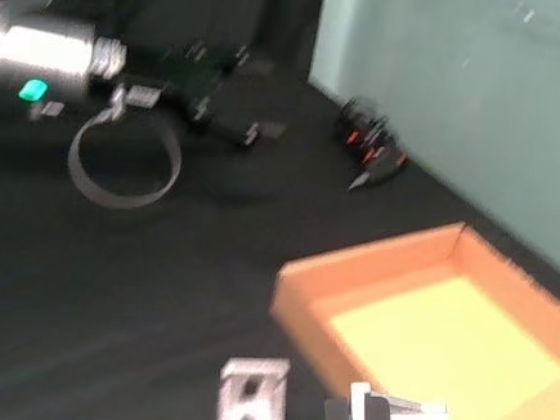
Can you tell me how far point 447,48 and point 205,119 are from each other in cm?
69.6

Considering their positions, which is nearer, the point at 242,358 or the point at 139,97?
the point at 242,358

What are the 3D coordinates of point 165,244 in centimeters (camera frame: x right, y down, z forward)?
(-9.3, 2.8, 42.0)

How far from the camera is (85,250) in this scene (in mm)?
395

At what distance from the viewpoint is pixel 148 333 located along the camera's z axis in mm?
342

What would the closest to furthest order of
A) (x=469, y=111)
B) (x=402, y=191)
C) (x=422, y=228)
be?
(x=422, y=228)
(x=402, y=191)
(x=469, y=111)

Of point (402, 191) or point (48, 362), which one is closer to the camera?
point (48, 362)

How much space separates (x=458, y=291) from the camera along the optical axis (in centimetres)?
44.6

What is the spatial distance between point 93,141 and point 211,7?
480mm

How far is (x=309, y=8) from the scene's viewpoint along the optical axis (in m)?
1.05

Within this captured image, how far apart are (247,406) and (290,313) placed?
8.2 cm

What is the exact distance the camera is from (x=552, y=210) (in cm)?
79.4

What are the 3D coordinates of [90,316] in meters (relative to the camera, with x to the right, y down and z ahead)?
(-0.126, 0.071, 0.344)

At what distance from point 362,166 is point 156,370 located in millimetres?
352

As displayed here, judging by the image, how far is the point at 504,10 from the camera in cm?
82.9

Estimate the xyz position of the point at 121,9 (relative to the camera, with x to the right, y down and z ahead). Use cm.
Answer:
(-26.0, -33.1, 86.9)

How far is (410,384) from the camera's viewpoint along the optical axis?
344 millimetres

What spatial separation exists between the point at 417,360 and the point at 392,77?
81.7cm

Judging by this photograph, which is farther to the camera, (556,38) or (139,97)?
(556,38)

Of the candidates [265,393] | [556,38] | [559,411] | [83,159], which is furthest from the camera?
[556,38]

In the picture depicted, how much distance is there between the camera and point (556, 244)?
0.79 meters

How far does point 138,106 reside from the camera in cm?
39.9

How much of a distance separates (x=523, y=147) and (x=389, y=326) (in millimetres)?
578
